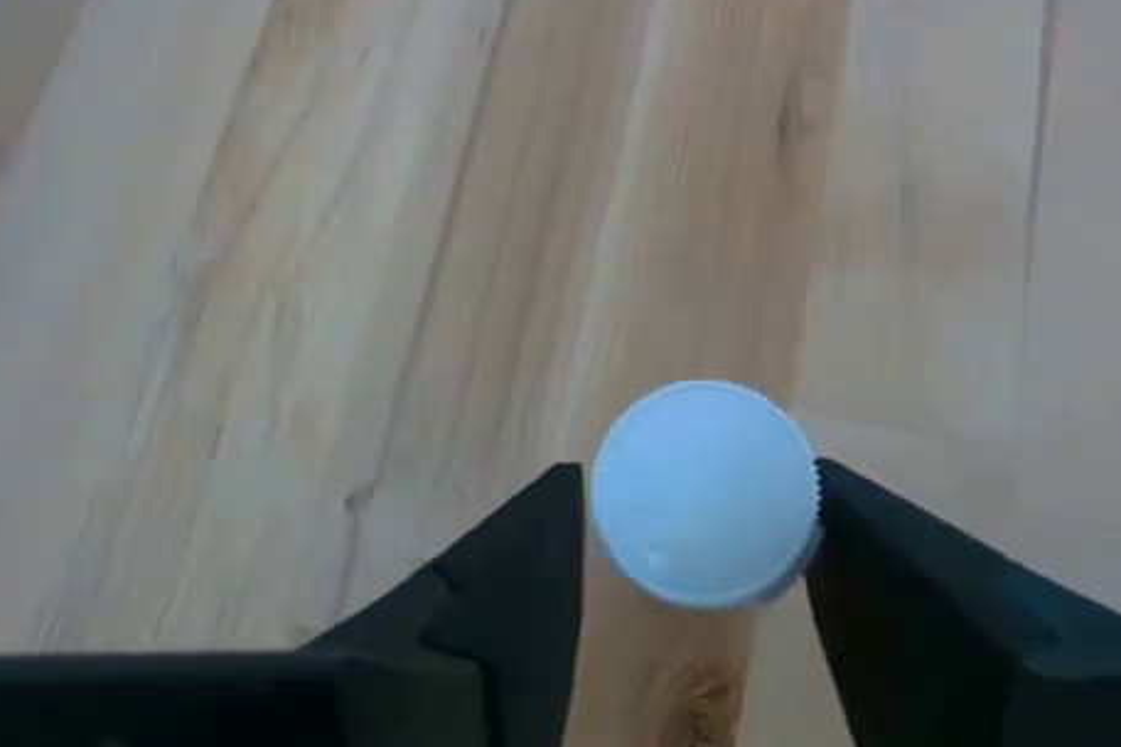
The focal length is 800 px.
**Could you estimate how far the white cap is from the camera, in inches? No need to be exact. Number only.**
4

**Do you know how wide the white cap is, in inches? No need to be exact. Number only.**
1

